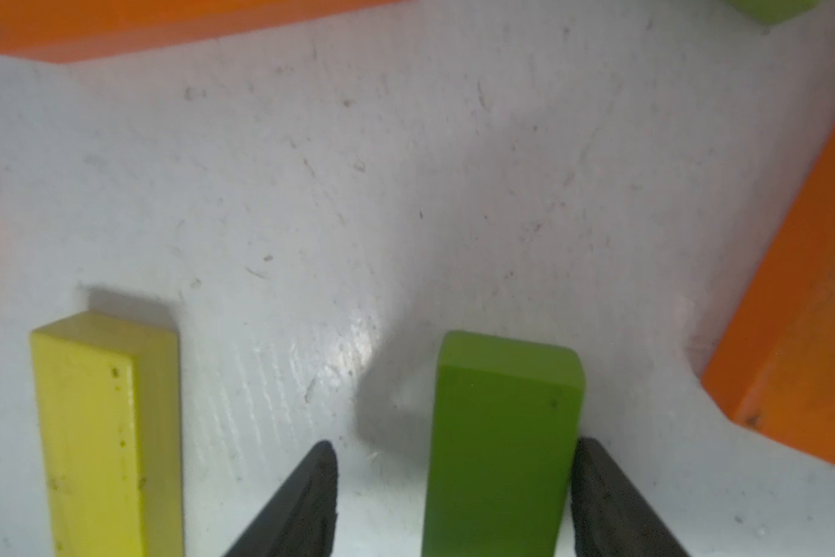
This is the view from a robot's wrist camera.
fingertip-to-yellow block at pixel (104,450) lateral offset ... Left by 0.084 m
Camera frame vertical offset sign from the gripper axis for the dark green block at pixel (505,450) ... Up
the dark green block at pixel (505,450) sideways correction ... Right by 0.012 m
